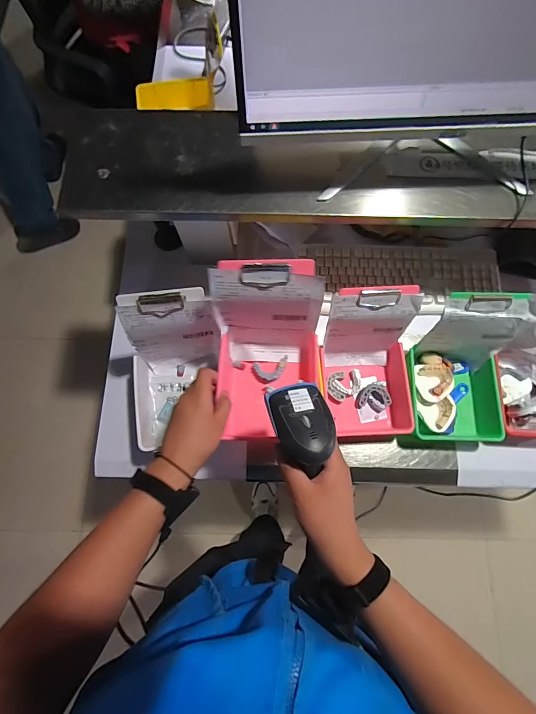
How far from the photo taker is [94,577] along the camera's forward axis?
0.346 meters

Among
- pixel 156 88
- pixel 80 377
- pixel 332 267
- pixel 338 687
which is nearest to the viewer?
pixel 338 687

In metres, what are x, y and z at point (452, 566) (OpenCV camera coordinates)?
(0.671, 0.762, 1.249)

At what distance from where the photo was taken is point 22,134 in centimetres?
135.9

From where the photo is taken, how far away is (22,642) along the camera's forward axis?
0.295 m

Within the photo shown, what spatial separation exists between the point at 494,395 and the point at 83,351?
1.700 m

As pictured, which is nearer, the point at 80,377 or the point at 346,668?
the point at 346,668

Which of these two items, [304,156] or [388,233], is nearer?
[304,156]

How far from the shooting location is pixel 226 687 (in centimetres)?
25.3

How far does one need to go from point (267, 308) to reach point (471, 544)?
128.5cm

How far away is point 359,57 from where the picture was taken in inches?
19.52

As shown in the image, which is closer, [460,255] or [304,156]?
[304,156]

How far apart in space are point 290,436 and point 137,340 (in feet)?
1.047

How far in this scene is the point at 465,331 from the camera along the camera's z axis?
58.6 cm

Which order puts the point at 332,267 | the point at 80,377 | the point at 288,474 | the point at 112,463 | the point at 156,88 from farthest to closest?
the point at 80,377 → the point at 156,88 → the point at 332,267 → the point at 112,463 → the point at 288,474

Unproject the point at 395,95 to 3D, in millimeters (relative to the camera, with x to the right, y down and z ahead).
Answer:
(153, -314, 413)

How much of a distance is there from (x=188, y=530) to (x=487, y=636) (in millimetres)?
1087

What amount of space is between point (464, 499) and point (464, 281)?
940mm

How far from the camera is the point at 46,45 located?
4.224 feet

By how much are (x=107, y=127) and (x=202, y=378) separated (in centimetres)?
43.2

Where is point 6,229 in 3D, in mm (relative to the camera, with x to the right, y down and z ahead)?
(-1440, -700, 1893)

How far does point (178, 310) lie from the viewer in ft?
1.697

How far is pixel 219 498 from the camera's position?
4.361 ft
